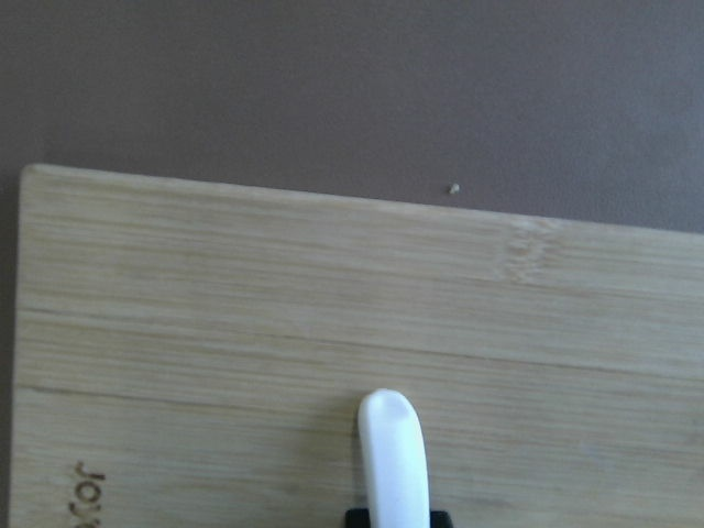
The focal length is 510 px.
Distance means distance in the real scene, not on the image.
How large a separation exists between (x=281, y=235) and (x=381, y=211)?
2.9 centimetres

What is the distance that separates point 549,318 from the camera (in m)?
0.146

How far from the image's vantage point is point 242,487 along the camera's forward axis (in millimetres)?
150

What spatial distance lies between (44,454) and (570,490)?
0.509 ft

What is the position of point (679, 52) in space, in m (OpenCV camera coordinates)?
(0.100, -0.064, 0.155)

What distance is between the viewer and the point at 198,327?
145mm

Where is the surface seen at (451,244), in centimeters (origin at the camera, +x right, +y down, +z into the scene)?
(2.8, -0.5, 14.4)

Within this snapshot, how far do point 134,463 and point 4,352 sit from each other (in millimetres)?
57

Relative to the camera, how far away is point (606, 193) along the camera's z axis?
15.9 cm

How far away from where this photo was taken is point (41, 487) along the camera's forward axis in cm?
14.9

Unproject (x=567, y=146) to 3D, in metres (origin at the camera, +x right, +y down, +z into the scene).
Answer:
(0.066, -0.036, 0.157)

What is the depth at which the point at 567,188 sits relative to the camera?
15.8 centimetres

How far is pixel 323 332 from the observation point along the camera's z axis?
145mm

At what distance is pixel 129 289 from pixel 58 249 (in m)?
0.022

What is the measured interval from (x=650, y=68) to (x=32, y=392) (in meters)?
0.208

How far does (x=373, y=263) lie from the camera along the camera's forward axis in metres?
0.144

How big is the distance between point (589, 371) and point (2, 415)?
0.183 meters

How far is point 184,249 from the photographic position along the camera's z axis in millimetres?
143
